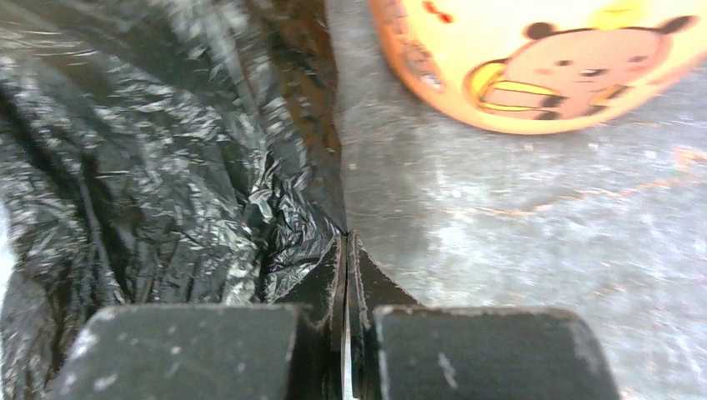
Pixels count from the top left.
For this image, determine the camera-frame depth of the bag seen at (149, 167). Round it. 24 centimeters
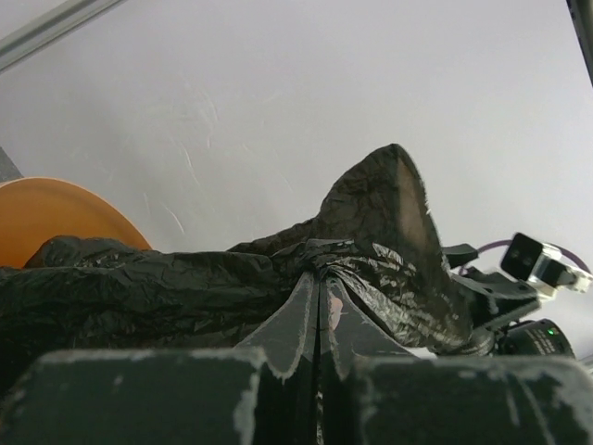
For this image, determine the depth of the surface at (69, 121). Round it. 71 centimeters
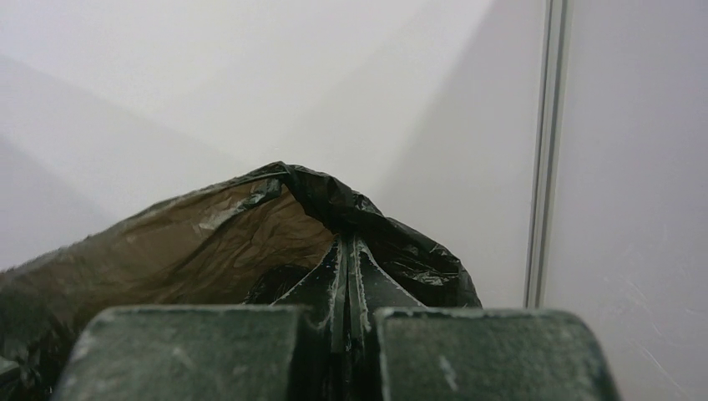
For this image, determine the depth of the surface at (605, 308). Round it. 58 centimeters
